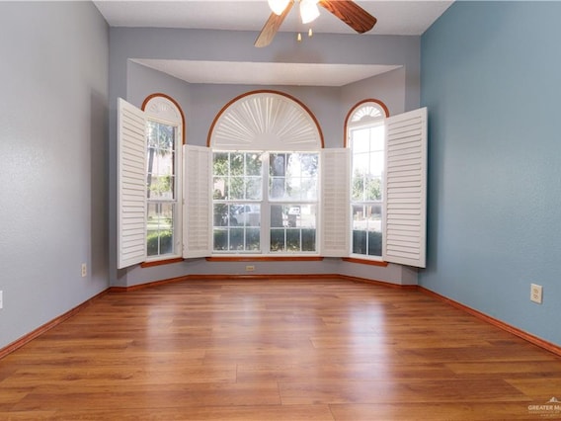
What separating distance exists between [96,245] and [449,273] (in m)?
3.57

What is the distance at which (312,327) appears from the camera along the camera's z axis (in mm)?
2457

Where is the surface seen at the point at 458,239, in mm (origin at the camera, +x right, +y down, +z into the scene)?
(1701, 279, 3045)

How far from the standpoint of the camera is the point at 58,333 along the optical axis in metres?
2.28

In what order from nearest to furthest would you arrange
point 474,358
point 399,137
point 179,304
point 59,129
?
point 474,358
point 59,129
point 179,304
point 399,137

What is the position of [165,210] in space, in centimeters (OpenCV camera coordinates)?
(-144, 1, 383)

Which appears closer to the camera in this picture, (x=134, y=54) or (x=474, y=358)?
(x=474, y=358)

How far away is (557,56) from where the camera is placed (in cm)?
212

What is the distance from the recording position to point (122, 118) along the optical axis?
122 inches

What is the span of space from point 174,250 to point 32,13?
265 cm

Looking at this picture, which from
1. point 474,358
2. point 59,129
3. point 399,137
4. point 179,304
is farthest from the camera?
point 399,137

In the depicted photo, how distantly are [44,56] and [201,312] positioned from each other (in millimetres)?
2392

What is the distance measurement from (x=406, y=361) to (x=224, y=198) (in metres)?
2.91

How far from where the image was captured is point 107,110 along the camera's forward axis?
3.31 meters

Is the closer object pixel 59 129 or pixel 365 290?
pixel 59 129

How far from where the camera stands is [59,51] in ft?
8.14

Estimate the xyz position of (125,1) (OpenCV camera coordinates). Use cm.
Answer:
(-150, -203, 297)

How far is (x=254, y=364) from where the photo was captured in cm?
187

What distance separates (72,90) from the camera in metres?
2.67

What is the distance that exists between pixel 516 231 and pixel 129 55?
13.2ft

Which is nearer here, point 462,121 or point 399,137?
point 462,121

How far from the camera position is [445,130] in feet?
10.6

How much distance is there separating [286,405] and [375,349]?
86 cm
